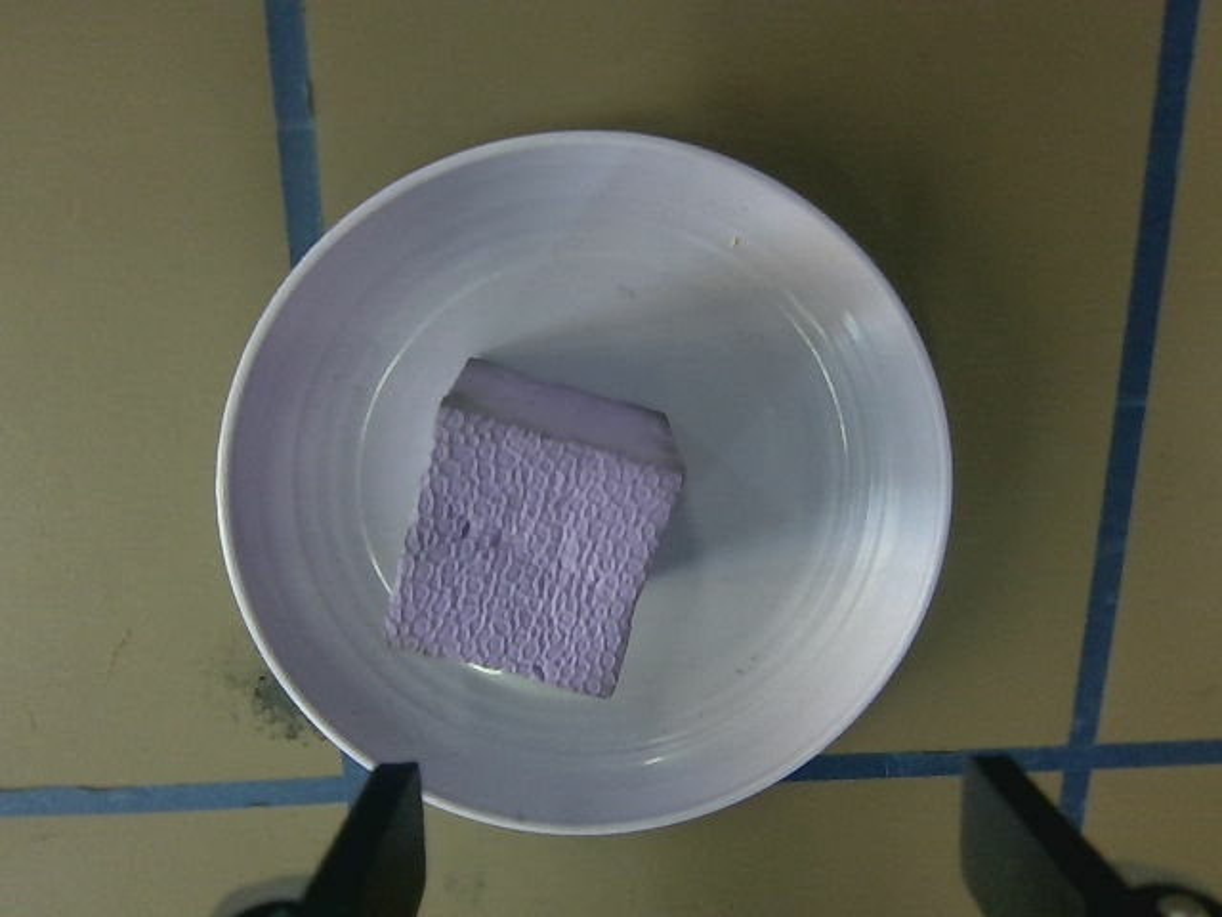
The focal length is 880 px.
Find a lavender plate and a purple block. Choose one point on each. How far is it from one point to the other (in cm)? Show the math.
Lavender plate: pixel (821, 344), depth ≈ 24.8 cm
Purple block: pixel (537, 553), depth ≈ 20.2 cm
Offset across the image ≈ 9.2 cm
Depth offset = 24.8 - 20.2 = 4.6 cm
Straight-line distance = √(offset across the image² + depth offset²) = √(9.2² + 4.6²) = 10.3 cm
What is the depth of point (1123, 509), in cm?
27.4
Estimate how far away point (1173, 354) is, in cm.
26.2
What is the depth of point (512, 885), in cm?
29.7
